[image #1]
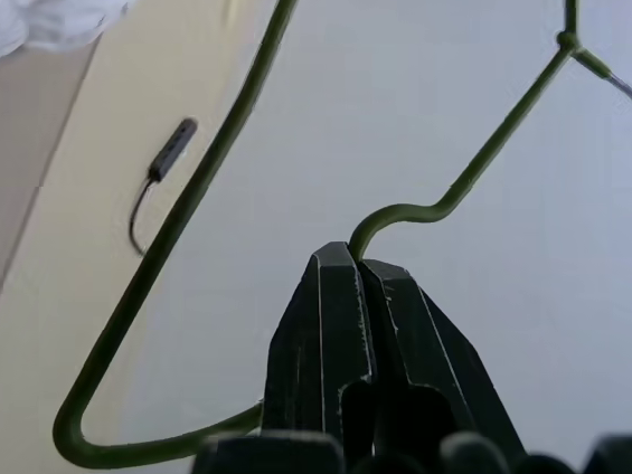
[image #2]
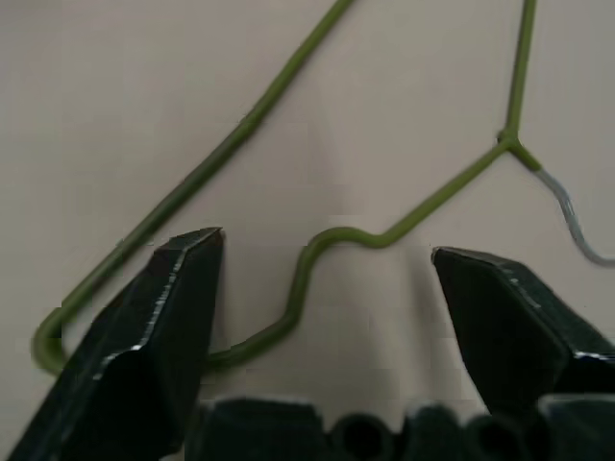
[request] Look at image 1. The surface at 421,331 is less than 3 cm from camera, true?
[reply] Nope.
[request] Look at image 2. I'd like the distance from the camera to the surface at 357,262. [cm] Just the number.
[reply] 12.4
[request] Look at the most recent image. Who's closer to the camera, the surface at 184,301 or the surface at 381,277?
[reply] surface at 184,301
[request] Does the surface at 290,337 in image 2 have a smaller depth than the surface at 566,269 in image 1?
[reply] Yep.
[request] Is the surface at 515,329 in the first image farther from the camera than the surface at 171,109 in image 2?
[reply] Yep.
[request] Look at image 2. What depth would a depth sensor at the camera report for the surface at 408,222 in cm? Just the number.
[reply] 13.2
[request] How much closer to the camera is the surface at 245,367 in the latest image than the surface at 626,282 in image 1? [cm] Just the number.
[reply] 50.7
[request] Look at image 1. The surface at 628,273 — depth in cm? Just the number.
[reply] 61.2
